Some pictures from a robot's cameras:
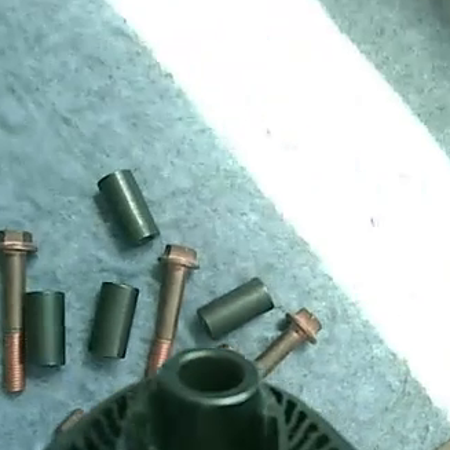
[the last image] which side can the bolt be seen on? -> Left
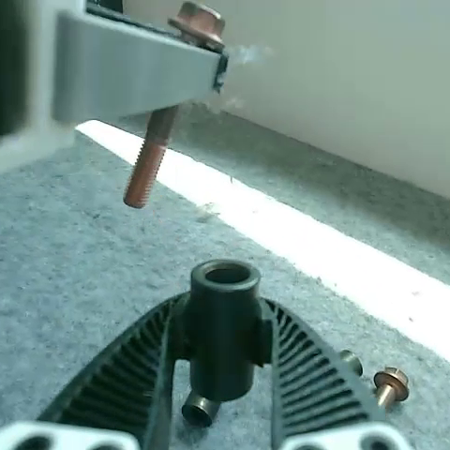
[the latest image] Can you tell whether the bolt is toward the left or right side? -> Right
